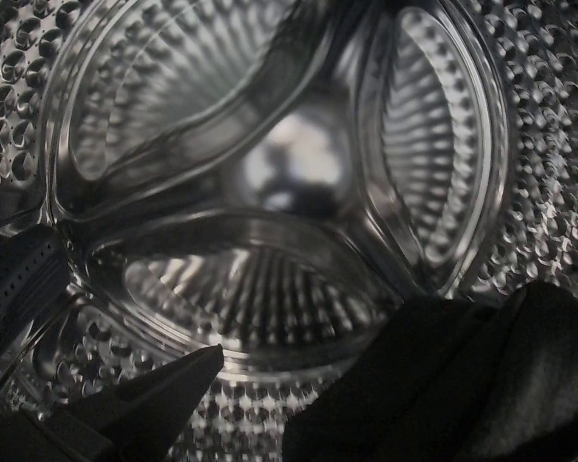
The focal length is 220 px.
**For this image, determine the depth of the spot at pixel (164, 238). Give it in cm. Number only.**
17.1

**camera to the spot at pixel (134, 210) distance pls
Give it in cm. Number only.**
17.2

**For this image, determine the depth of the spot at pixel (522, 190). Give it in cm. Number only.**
15.5

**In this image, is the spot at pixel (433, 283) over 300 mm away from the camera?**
no

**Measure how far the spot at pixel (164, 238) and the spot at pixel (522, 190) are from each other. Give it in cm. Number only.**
35.4

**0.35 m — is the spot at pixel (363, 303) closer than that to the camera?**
yes

